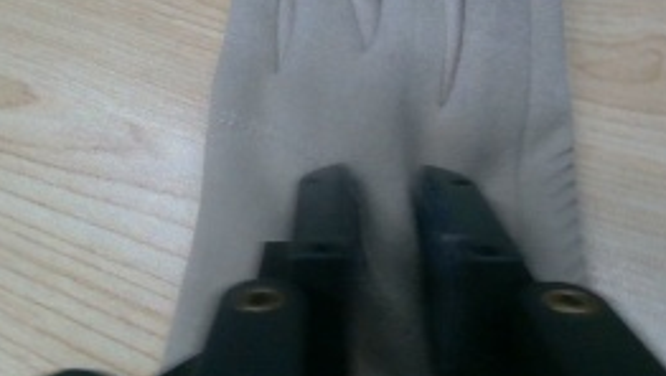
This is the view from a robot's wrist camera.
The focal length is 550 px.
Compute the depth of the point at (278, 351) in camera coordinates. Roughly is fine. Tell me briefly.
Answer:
Around 6 centimetres.
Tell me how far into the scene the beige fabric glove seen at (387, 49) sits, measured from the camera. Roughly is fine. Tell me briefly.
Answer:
It's 13 centimetres away.
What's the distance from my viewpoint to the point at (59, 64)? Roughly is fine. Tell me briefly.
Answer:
I'd say 15 centimetres.
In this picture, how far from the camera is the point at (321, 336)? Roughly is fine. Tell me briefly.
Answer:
I'd say 7 centimetres.
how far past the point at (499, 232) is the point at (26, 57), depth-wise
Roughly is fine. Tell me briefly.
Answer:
7 centimetres behind.
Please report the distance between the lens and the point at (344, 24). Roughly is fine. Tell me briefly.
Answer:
13 centimetres or so.
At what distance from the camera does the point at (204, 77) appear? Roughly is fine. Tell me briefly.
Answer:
Looks like 14 centimetres.
